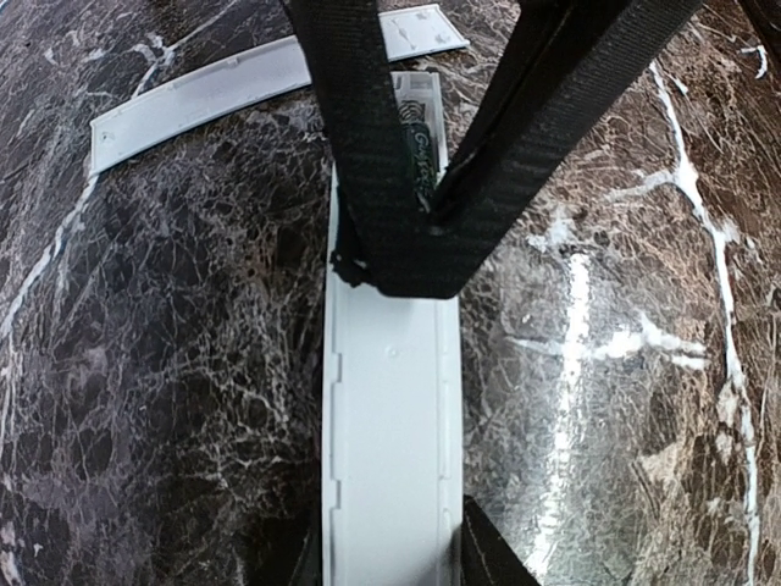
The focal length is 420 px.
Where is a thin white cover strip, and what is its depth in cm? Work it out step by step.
Position in the image: (392, 360)
Endpoints: (322, 426), (461, 426)
Size in the image = 461 - 322 = 139 px
True size ≈ 2.8 cm
Depth = focal length · true size / size in the image = 420 · 2.8 / 139 = 8.5 cm
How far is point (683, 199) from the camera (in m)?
0.124
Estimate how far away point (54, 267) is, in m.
0.116
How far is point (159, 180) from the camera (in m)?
0.125
